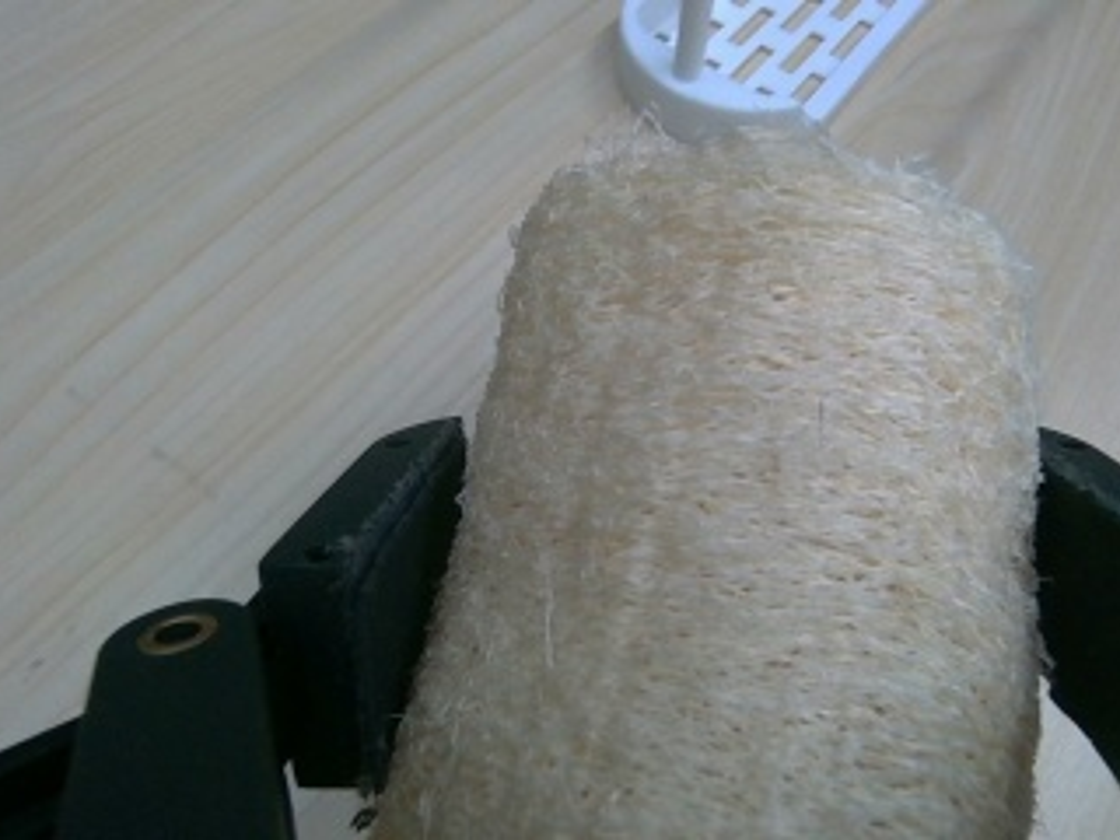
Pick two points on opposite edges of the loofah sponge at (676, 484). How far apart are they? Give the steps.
Physical size ≈ 5.7 cm
Edges: (467, 484), (1034, 484)
Size in the image = 1034 - 467 = 567 px
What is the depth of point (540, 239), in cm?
7.9
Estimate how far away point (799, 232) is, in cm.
7.0
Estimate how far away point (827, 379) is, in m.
0.066
